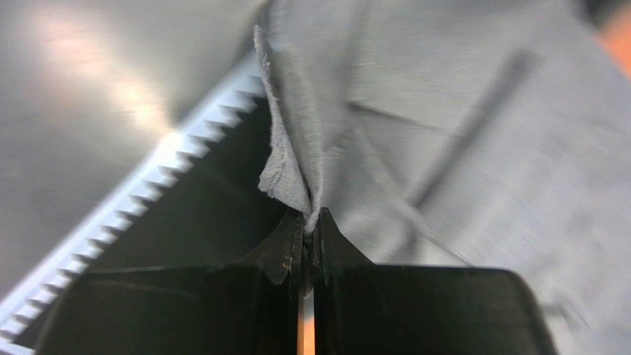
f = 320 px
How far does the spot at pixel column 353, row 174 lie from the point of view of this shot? About 19.0 cm
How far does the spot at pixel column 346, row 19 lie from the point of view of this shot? About 16.3 cm
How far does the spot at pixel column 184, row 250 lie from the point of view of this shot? About 17.3 cm
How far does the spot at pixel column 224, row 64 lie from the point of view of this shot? About 14.9 cm
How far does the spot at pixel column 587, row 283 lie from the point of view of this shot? About 31.4 cm
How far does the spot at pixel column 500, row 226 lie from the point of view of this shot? About 24.7 cm
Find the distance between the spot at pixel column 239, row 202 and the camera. About 17.3 cm
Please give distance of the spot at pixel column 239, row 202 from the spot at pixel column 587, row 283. About 35.7 cm
